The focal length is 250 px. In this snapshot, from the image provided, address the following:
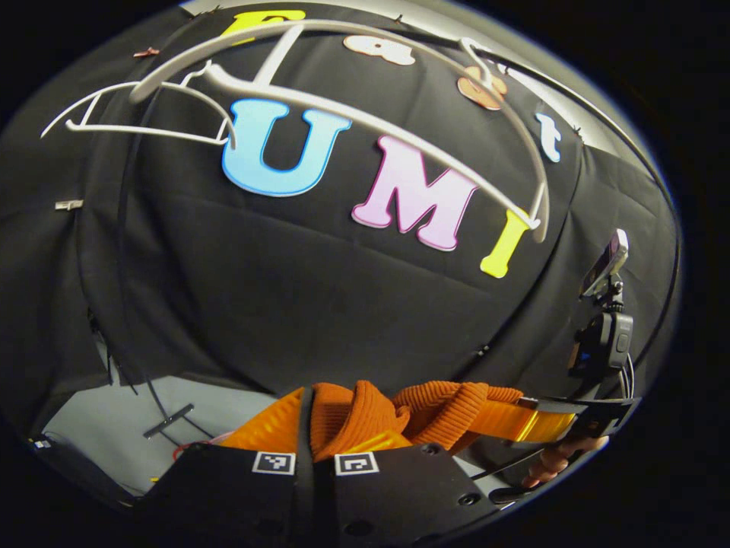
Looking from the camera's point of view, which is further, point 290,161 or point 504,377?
point 504,377

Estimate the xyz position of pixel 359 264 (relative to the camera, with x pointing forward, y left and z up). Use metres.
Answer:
(0.669, 0.015, 0.030)

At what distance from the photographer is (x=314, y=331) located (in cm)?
73.3

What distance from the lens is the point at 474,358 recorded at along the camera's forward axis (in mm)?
1074

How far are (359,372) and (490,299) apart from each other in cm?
59.6

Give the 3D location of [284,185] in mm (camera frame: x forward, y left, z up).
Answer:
(554, 194, 258)

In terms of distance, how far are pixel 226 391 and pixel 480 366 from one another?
1.18 m

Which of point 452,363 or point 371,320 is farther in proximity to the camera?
point 452,363

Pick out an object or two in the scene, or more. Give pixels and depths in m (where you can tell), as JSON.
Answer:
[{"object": "bare white hanger", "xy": [317, 99]}, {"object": "orange knit garment", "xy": [362, 418], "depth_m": 0.096}]

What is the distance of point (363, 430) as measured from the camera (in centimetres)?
8.8

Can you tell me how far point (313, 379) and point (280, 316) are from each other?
1.130 feet

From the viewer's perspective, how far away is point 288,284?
0.66 meters

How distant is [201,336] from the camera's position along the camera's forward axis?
0.68 m

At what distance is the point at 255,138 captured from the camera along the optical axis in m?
0.48

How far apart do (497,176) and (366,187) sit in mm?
433

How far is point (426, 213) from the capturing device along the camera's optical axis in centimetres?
64.5

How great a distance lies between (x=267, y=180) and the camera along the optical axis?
0.54 m
